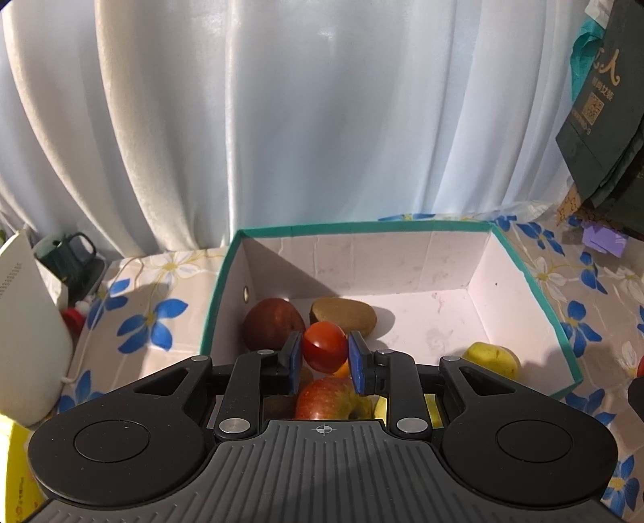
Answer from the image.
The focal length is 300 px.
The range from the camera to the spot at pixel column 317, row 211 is 17.7 inches.
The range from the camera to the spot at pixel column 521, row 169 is 17.7 inches.
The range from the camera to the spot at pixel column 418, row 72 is 12.9 inches.
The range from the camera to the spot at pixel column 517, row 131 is 15.3 inches.
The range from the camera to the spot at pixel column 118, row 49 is 8.0 inches.
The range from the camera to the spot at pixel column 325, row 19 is 10.1 inches.
